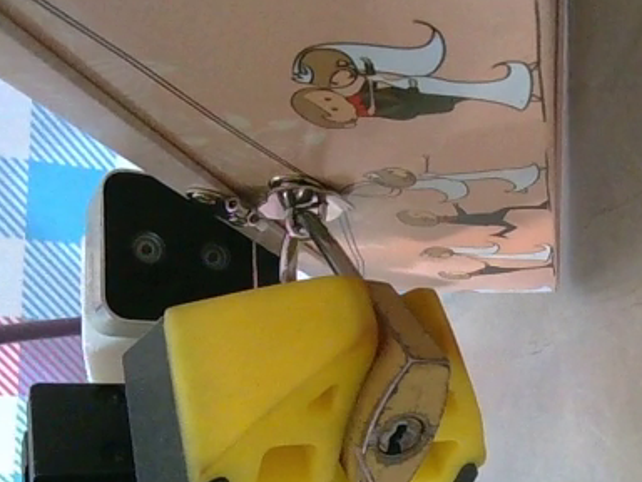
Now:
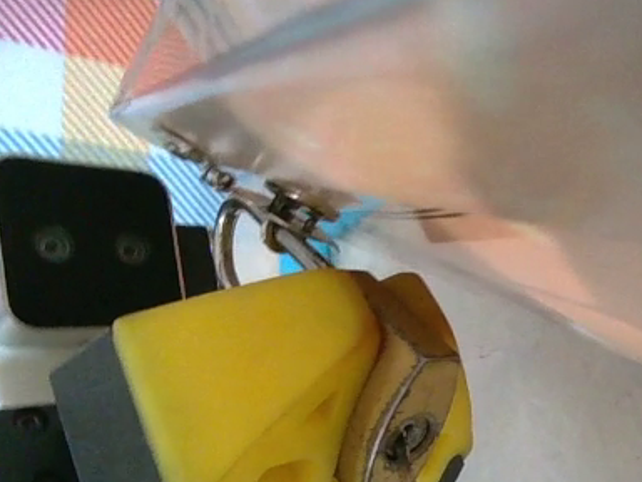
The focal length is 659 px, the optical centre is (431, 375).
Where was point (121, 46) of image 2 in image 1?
hidden
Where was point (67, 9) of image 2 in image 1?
hidden
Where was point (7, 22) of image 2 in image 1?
hidden
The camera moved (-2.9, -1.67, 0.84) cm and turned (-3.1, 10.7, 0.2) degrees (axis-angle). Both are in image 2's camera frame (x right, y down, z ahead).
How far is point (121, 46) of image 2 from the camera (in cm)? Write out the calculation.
Same point in image 1: hidden, so can't triangulate
Estimated depth ≈ 71.0 cm
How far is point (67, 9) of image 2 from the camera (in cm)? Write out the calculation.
Same point in image 1: hidden, so can't triangulate
Estimated depth ≈ 68.2 cm
